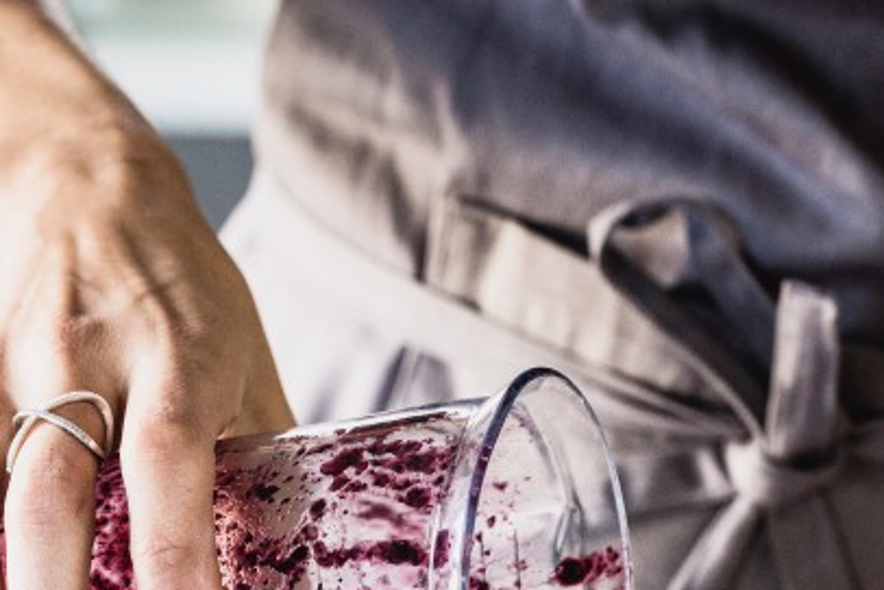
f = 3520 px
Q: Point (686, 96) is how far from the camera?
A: ~1.015 meters
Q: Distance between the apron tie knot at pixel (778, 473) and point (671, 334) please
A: ~0.051 meters
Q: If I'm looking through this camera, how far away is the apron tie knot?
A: ~1.006 meters
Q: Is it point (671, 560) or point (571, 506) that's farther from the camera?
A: point (671, 560)
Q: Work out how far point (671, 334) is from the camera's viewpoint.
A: ~1.011 meters
